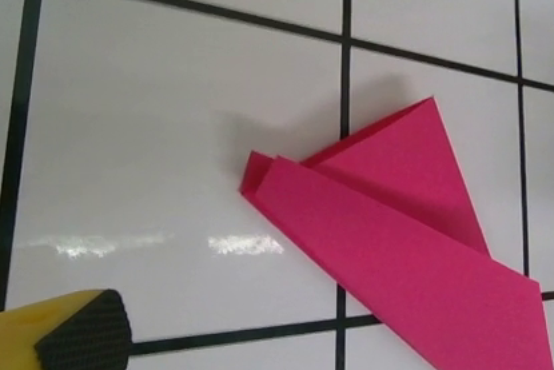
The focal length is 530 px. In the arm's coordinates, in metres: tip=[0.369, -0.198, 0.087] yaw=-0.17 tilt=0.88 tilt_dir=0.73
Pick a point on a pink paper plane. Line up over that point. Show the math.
Pink paper plane: at (377, 207)
Spot straight below the gripper: (204, 278)
Offset right in the image: about 0.052 m
Offset up in the image: about 0.021 m
Image right, in the arm's axes = (cos(yaw), sin(yaw)) = (cos(-0.17), sin(-0.17)) = (0.986, -0.169)
Image up, in the arm's axes = (-sin(yaw), cos(yaw)) = (0.169, 0.986)
Move = offset right * image right + offset up * image up = 0.052 * (0.986, -0.169) + 0.021 * (0.169, 0.986) = (0.055, 0.012) m
Target = tip + move = (0.369, -0.198) + (0.055, 0.012) = (0.424, -0.186) m
Length of the move = sqrt(0.055^2 + 0.012^2) = 0.056 m
Lined up before the move (within 0.02 m)? 0.056 >= 0.02, so no
